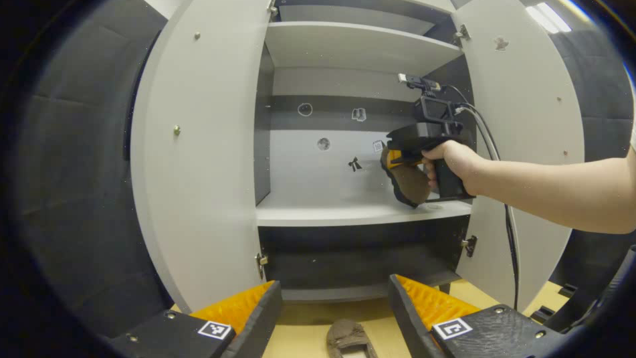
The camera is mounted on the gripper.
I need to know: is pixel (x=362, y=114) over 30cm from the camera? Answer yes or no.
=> Yes
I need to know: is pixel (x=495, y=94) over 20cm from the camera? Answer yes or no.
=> Yes
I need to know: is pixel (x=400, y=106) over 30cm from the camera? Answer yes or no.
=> Yes
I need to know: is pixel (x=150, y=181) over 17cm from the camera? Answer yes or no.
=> No
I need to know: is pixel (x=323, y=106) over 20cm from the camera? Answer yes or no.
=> Yes
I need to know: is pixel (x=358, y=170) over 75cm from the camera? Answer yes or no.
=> No
